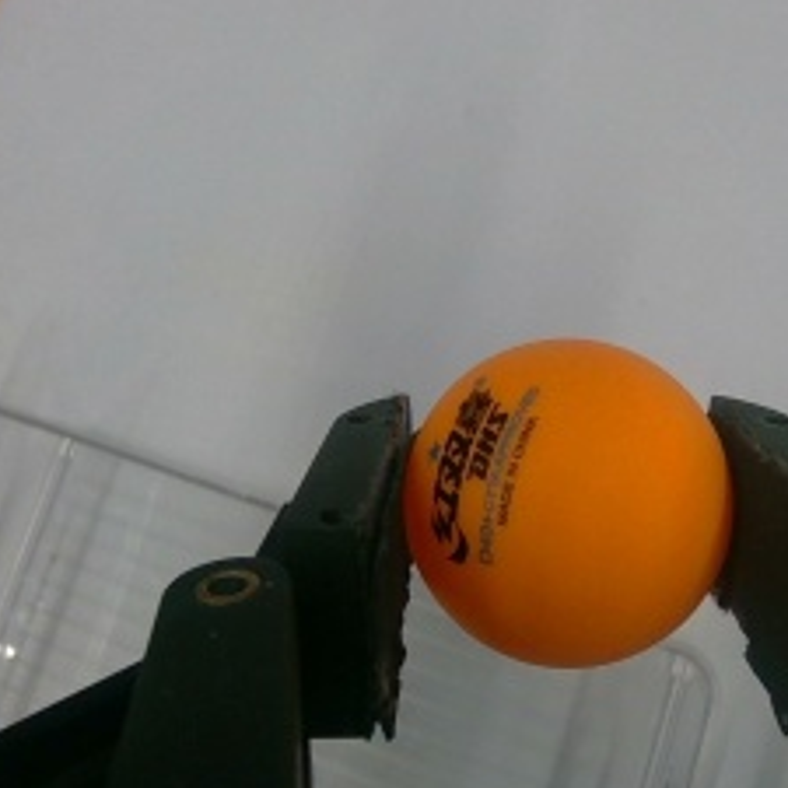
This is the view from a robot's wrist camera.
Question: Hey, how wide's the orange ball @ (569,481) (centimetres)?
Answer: 3.4 cm

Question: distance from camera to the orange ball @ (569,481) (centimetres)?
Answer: 7.2 cm

